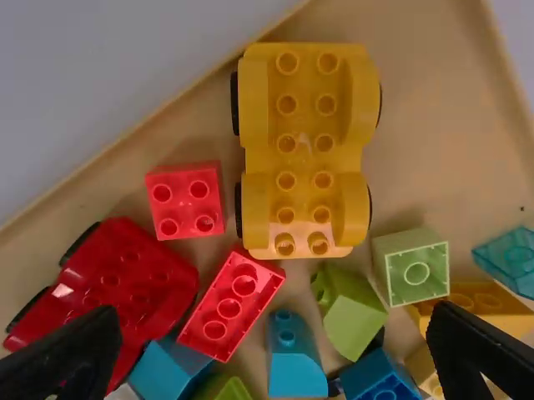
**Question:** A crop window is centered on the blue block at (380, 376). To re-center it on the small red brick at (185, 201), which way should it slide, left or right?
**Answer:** left

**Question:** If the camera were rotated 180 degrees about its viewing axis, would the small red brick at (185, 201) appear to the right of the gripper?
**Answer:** yes

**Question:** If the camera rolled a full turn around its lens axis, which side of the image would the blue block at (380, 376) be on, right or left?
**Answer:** right

